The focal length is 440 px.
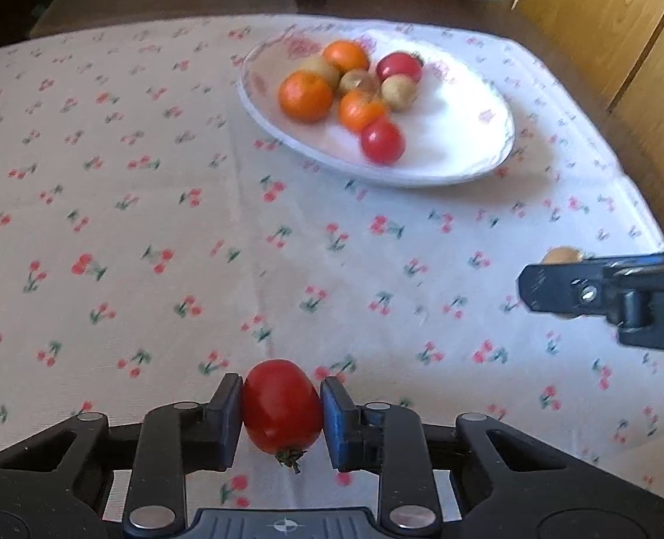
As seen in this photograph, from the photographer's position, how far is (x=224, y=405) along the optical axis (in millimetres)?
114

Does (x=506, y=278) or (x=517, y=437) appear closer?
(x=517, y=437)

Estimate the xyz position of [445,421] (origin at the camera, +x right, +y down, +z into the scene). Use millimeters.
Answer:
(53, 69, 190)

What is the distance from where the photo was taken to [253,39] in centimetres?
34.5

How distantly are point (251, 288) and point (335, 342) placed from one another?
0.158ft

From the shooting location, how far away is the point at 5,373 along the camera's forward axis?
0.16 meters

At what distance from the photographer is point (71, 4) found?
358 mm

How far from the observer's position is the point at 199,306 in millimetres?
199

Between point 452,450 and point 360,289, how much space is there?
133mm

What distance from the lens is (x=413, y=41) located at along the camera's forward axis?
1.053 feet

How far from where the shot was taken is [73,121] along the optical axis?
256 mm

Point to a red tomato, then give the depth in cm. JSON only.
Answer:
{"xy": [280, 397], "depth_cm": 13.7}

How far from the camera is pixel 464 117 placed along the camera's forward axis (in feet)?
0.99

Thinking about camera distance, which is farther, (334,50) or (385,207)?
(334,50)

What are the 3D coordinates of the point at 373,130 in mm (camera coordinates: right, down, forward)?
(25, -81, 248)

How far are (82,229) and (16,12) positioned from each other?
0.53 metres

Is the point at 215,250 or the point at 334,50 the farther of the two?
the point at 334,50

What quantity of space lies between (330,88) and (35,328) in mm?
222
